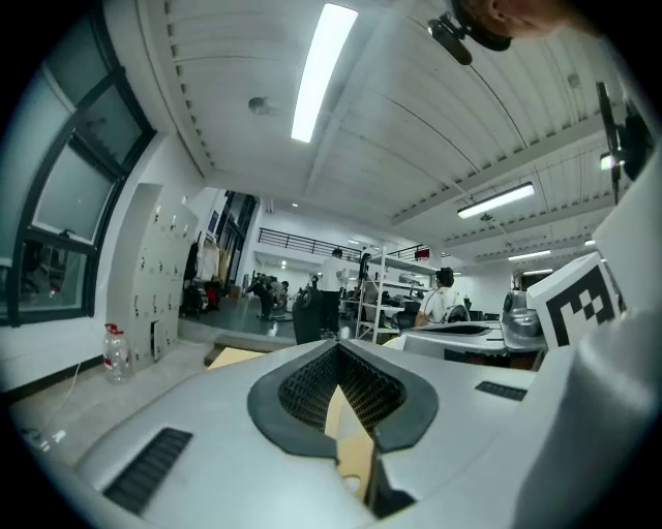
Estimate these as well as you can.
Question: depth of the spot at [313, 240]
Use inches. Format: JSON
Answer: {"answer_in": 216}

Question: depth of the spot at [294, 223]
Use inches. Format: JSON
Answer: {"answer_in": 208}

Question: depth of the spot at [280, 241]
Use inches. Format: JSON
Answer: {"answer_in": 204}

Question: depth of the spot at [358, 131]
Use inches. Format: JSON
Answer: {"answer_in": 54}

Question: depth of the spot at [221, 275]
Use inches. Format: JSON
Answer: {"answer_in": 110}

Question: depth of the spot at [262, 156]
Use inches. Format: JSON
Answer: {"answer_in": 72}

